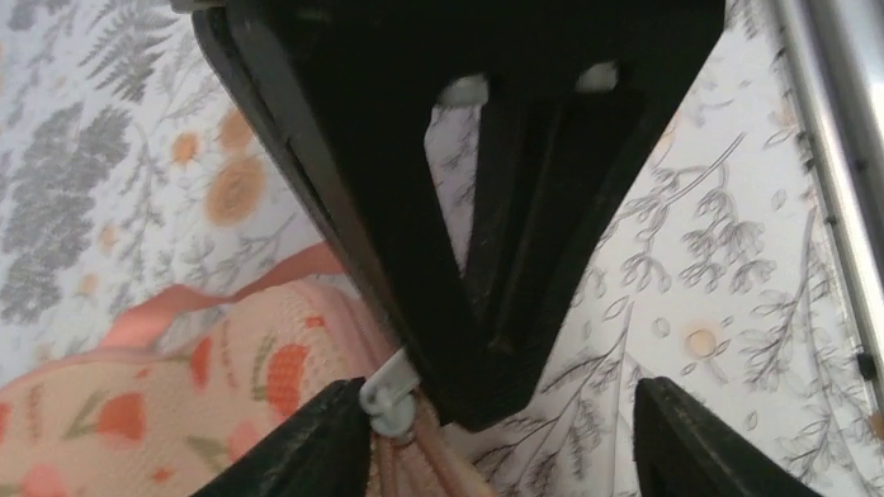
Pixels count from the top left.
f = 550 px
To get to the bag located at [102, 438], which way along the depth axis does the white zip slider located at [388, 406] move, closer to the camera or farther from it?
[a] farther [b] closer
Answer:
[a] farther
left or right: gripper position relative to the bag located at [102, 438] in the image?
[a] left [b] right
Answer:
[b] right
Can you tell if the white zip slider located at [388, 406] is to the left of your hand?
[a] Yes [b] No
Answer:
[a] Yes
